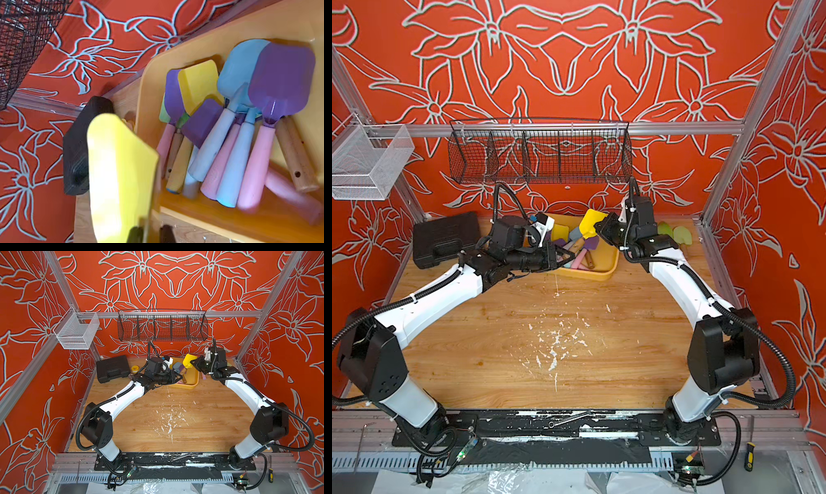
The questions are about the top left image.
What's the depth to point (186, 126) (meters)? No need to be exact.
0.37
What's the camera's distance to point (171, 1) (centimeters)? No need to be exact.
41
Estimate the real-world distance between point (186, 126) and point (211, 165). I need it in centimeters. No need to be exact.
8
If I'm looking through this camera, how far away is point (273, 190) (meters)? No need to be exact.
0.28
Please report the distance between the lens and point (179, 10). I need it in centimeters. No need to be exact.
43
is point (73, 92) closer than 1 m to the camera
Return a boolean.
true
